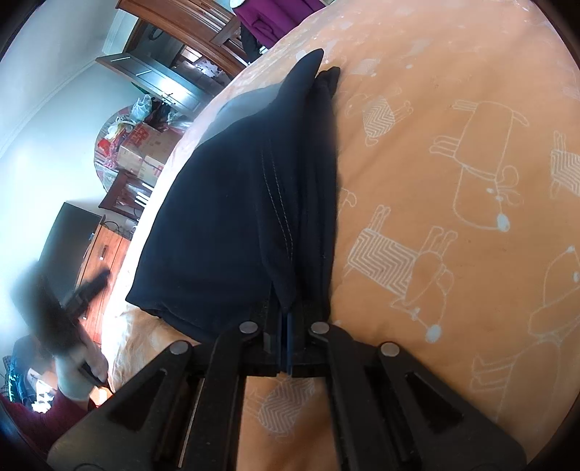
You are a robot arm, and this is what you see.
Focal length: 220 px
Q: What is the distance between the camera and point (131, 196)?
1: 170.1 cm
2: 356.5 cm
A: 1
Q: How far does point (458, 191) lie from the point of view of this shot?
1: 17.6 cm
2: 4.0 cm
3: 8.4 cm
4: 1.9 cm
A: 3
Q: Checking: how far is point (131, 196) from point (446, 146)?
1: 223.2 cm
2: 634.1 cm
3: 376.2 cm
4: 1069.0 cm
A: 1
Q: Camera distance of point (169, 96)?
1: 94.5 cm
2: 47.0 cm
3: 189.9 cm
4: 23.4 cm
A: 3
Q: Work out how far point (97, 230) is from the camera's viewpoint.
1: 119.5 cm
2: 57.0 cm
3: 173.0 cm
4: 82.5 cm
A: 1
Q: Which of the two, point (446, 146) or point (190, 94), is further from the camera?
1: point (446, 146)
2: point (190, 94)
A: 2
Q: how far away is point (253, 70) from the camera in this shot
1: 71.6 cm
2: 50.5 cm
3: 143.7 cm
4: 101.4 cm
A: 1
